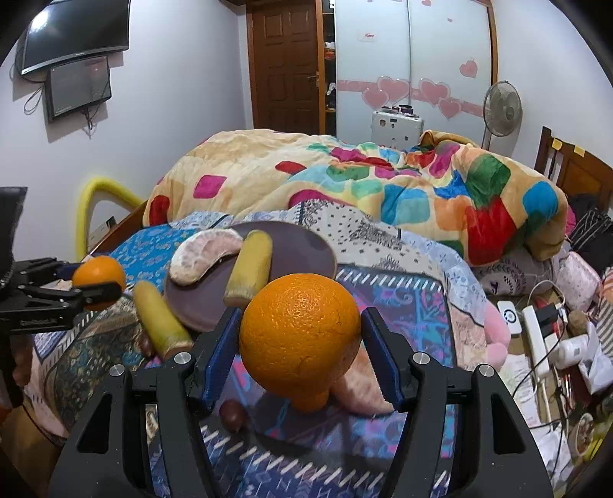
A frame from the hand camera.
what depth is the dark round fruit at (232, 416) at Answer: Around 131mm
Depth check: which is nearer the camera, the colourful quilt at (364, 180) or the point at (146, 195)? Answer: The colourful quilt at (364, 180)
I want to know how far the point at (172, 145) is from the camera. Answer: Around 1440mm
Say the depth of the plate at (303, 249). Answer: Around 287mm
